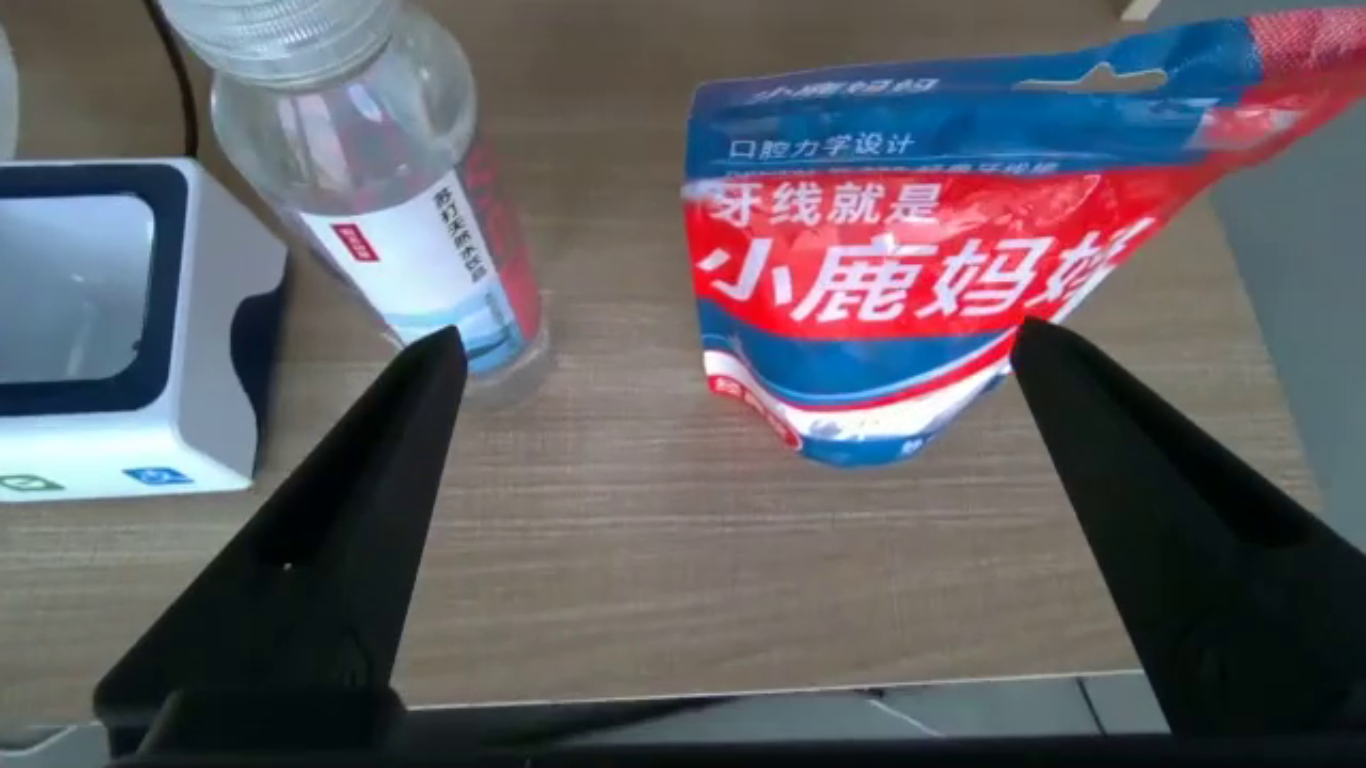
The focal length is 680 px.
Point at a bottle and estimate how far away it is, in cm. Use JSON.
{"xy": [344, 82], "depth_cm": 14.3}
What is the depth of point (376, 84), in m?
0.147
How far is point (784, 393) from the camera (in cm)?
26.5
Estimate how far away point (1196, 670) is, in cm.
7.8
